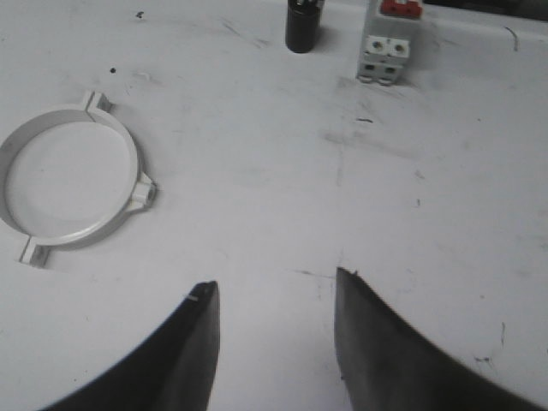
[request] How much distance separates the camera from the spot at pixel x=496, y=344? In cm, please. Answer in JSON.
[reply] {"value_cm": 31.7}
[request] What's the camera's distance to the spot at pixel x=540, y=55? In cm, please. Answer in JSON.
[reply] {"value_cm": 40.0}
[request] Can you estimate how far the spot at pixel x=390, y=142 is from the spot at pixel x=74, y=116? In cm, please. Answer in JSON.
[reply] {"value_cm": 27.3}
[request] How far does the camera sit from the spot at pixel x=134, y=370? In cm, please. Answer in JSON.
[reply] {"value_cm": 7.3}
